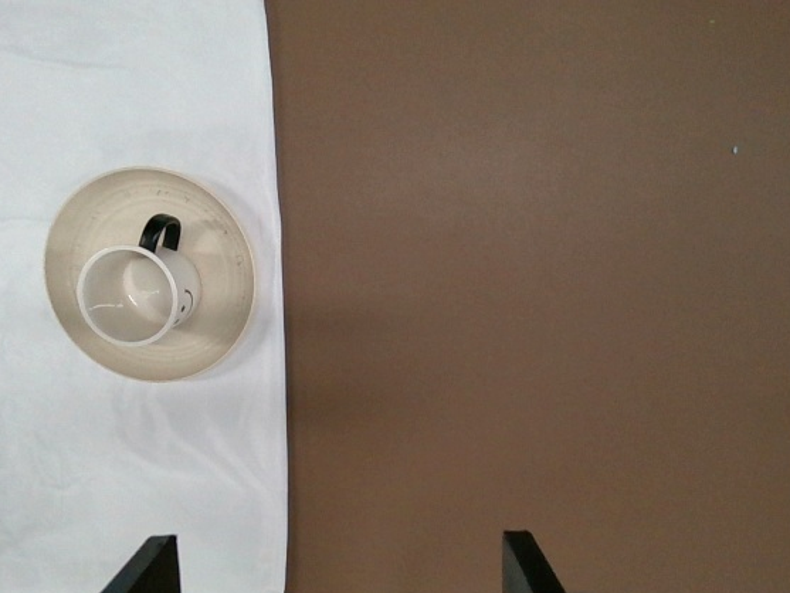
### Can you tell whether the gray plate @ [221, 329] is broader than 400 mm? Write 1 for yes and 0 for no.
0

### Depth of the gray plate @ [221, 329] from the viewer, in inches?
23.8 in

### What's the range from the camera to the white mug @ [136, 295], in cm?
59.8 cm

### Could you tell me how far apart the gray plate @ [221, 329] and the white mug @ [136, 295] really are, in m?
0.100 m

